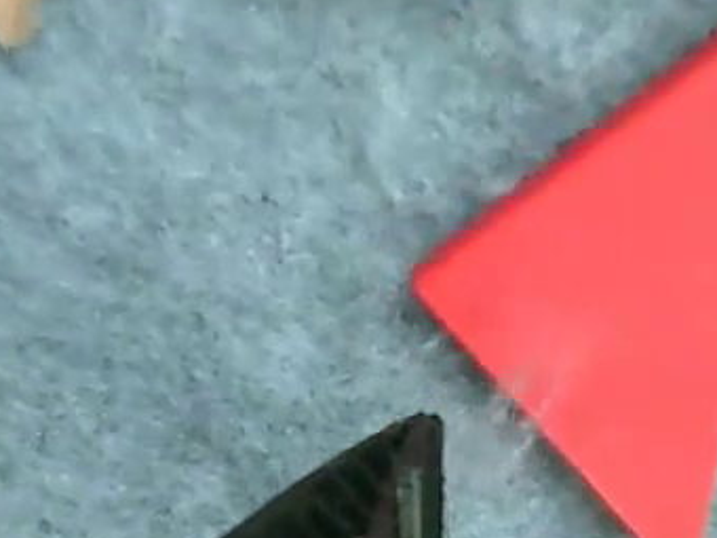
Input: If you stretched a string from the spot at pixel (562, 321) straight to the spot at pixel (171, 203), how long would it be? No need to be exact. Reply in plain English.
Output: Around 6 centimetres.
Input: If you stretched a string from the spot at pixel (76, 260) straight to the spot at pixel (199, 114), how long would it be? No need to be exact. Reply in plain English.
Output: Around 3 centimetres.
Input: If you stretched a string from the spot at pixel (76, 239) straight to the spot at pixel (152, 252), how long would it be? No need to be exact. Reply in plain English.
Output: Around 1 centimetre.
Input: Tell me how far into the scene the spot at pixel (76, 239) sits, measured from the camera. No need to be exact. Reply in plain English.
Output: I'd estimate 15 centimetres.
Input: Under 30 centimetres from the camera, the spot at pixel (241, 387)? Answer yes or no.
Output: Yes
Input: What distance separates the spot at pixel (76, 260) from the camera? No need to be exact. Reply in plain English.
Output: About 15 centimetres.
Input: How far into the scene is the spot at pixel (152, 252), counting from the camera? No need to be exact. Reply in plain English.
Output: Around 15 centimetres.
